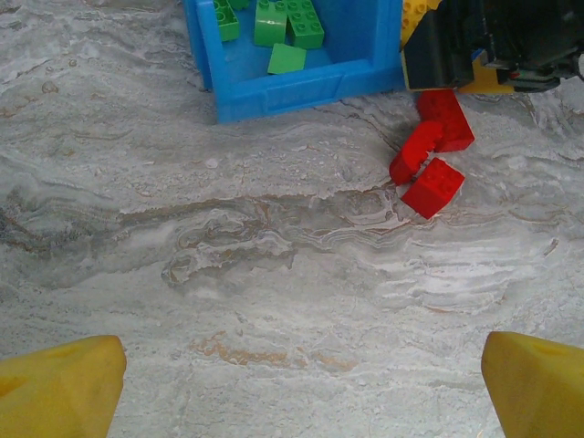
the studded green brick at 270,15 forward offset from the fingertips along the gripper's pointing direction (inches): 13.4
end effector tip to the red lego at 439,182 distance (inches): 9.7
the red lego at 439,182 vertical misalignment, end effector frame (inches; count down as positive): 1.1
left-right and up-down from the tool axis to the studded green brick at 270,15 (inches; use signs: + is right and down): [-1.2, -4.0]
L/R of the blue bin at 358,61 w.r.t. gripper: right
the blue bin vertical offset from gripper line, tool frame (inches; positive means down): -2.4
